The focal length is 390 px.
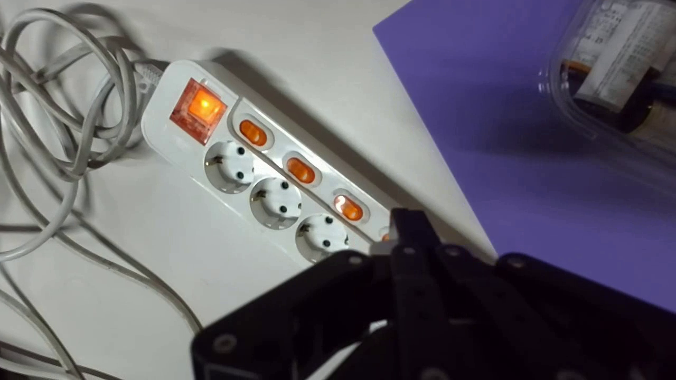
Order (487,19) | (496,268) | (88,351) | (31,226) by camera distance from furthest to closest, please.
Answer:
1. (88,351)
2. (31,226)
3. (487,19)
4. (496,268)

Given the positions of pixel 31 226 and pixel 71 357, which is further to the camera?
pixel 71 357

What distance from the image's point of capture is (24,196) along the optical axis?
1.138 ft

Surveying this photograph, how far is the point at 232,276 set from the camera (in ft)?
1.14

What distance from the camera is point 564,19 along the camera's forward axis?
24.3cm

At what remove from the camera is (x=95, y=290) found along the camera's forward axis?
389mm

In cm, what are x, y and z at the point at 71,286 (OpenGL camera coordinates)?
(-27.4, -9.7, -39.6)

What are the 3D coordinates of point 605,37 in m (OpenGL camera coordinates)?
(0.145, 0.085, -0.212)

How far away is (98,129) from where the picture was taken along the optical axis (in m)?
0.33

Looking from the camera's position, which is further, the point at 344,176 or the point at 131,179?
the point at 131,179

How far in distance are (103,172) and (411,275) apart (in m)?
0.34

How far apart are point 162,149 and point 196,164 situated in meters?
0.03

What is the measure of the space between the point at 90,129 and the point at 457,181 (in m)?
0.30

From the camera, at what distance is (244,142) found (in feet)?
0.89

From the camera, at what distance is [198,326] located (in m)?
0.37

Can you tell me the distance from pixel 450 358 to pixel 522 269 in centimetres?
5.5

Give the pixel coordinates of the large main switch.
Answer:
(203,108)

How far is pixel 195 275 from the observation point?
0.36 m

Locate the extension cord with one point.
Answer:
(267,167)

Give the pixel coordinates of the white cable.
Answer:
(150, 77)
